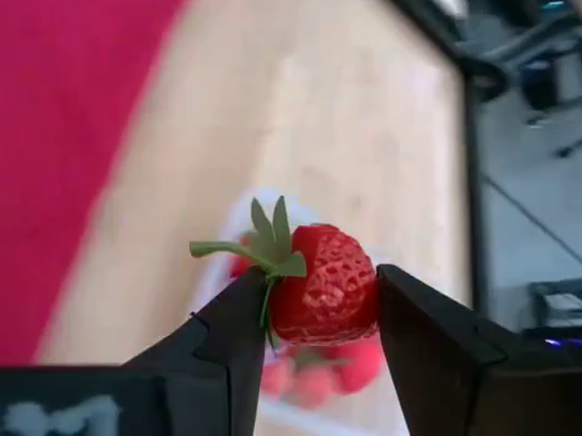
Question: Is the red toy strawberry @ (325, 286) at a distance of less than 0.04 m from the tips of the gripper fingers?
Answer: Yes.

